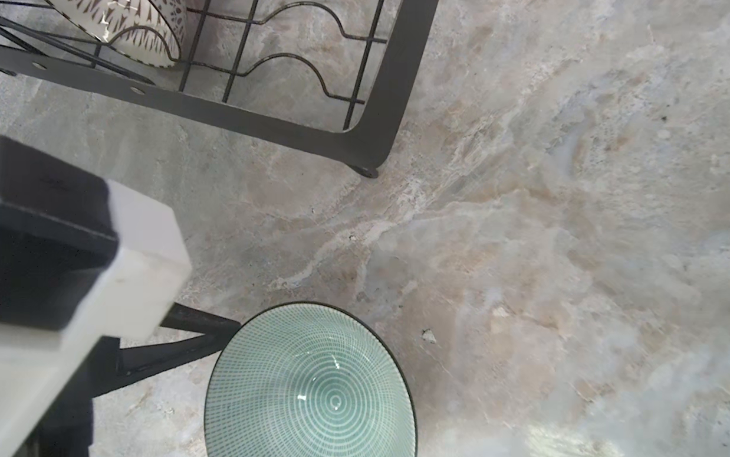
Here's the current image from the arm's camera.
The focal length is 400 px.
Input: Tell me the distance from the camera to pixel <414, 415>.
A) 17cm
B) 12cm
Output: A)
Input: Is pixel <490, 169> in front of pixel <12, 281>, as seen from the camera?
A) No
B) Yes
Output: A)
Input: i need the depth for pixel <592, 17>
A) 87cm
B) 24cm
C) 37cm
D) 56cm
Output: B)
Input: Are the camera and pixel <611, 361> less than 10cm apart?
A) Yes
B) No
Output: B)
Input: Which is nearest the camera out of pixel <536, 443> and pixel <328, 96>?
A) pixel <328, 96>
B) pixel <536, 443>
Output: B)
